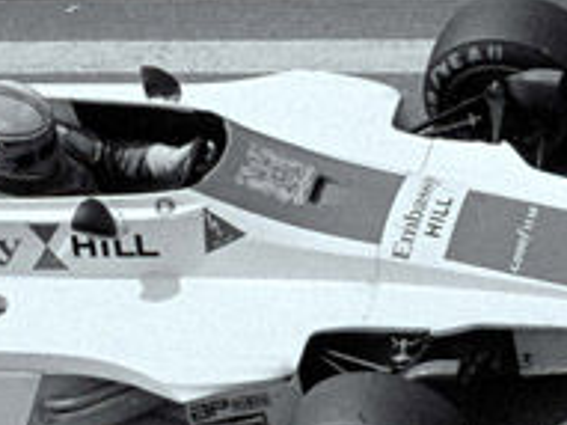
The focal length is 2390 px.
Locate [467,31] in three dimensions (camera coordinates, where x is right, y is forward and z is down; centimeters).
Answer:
(64, 854, -64)

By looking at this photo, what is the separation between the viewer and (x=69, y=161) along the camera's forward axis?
7901 millimetres

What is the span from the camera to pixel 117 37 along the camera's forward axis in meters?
10.1

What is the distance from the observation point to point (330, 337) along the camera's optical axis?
754cm

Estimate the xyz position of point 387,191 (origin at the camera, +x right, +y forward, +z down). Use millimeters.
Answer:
(334, 7793, -67)

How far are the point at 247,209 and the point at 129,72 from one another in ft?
7.52

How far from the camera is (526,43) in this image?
27.6 feet

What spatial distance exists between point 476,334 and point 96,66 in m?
2.94

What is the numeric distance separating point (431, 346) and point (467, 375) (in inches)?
5.7

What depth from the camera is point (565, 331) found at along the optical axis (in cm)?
742

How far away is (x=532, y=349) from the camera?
7.49 meters

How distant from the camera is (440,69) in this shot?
8.59 m

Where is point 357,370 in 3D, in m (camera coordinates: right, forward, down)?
(0.23, 7.46, 0.49)

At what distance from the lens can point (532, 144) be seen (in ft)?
28.5

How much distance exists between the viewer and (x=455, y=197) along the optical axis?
777 centimetres

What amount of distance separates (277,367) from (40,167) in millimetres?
1100

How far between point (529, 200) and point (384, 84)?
1484 mm

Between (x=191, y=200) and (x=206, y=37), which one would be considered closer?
(x=191, y=200)

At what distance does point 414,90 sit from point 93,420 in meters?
2.50

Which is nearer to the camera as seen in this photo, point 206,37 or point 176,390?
point 176,390
